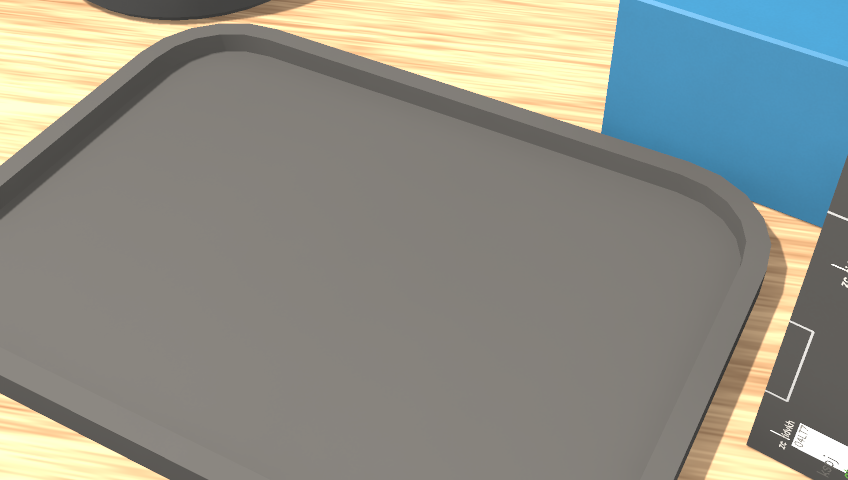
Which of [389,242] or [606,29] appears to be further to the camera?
[606,29]

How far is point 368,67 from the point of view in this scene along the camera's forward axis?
1.353 ft

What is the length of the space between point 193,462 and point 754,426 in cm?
15.1

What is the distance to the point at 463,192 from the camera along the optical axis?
14.75 inches

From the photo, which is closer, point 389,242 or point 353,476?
point 353,476

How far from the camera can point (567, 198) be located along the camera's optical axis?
1.222 ft

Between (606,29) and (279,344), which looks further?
(606,29)

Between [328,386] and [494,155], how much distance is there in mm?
115

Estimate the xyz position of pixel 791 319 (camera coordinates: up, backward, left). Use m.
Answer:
(-0.019, -0.267, -0.089)

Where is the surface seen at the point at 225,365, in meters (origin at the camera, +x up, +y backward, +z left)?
(-0.037, -0.322, 0.058)

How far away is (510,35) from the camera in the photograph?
1.464ft

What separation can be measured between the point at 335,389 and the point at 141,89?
0.536 ft

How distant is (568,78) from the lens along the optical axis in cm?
42.5

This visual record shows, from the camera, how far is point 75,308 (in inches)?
13.31

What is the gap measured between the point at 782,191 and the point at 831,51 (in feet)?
0.18

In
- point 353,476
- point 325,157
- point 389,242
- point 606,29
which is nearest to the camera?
point 353,476

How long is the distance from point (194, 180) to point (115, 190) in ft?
0.09

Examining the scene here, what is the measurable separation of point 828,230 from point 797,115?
109 millimetres

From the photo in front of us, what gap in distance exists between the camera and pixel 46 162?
0.38 meters

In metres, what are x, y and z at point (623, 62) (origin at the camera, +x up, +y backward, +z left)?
(0.059, -0.368, -0.067)

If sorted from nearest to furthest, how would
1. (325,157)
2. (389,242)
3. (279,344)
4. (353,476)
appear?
(353,476), (279,344), (389,242), (325,157)

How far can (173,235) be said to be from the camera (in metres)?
0.36

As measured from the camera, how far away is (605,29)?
1.473 feet
